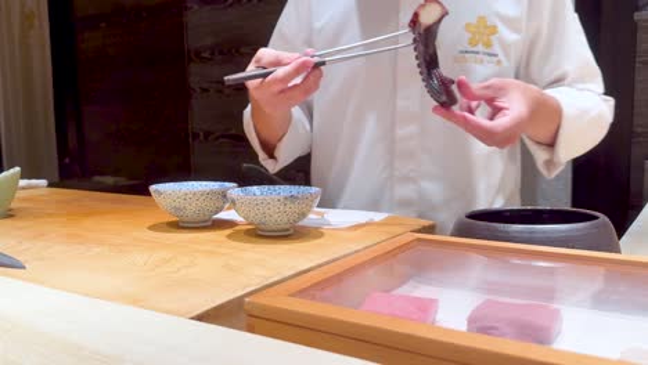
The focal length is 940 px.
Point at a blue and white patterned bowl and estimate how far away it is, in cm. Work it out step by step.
Pixel: (274, 206)
Endpoints: (233, 206), (316, 205)
Span in the image = √((316 − 233)² + (206 − 205)²) = 83 px
Real span ≈ 10.6 cm
Depth = focal length × real span / span in the image = 940 × 10.6 / 83 = 120.0 cm
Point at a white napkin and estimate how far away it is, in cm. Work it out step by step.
Pixel: (323, 217)
Endpoints: (215, 217), (388, 216)
Span in the image = √((388 − 215)² + (217 − 216)²) = 173 px
Real span ≈ 24.7 cm
Depth = focal length × real span / span in the image = 940 × 24.7 / 173 = 134.2 cm
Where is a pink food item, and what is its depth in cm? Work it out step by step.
Pixel: (517, 321)
Endpoints: (468, 317), (561, 325)
Span in the image = √((561 − 468)² + (325 − 317)²) = 93 px
Real span ≈ 8.1 cm
Depth = focal length × real span / span in the image = 940 × 8.1 / 93 = 81.9 cm
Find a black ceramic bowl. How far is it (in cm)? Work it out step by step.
Pixel: (540, 227)
Endpoints: (456, 221), (615, 232)
Span in the image = √((615 − 456)² + (232 − 221)²) = 159 px
Real span ≈ 17.0 cm
Depth = focal length × real span / span in the image = 940 × 17.0 / 159 = 100.5 cm
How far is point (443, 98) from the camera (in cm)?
123.4
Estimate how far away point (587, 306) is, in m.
0.882
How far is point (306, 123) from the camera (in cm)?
173.3
